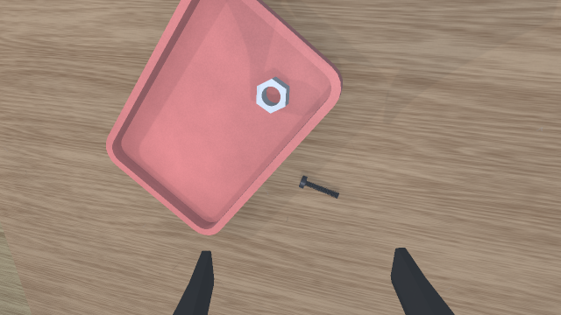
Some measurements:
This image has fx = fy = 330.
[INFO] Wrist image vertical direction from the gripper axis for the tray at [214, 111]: up
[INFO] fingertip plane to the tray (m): 0.097
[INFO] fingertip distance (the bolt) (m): 0.079
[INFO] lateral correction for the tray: left
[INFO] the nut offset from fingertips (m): left by 0.015, up by 0.040, forward by 0.084
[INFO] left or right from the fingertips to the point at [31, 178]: left
